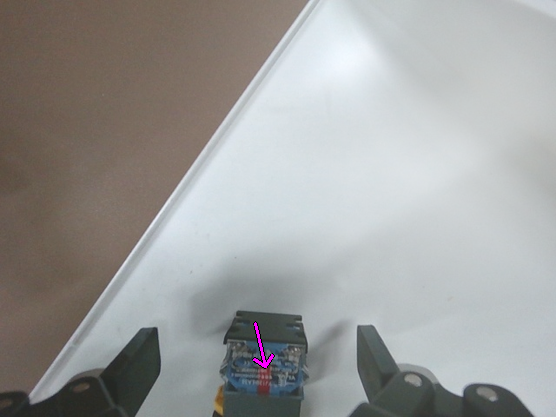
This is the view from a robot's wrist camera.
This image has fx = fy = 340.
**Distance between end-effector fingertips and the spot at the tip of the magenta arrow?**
1.7 centimeters.

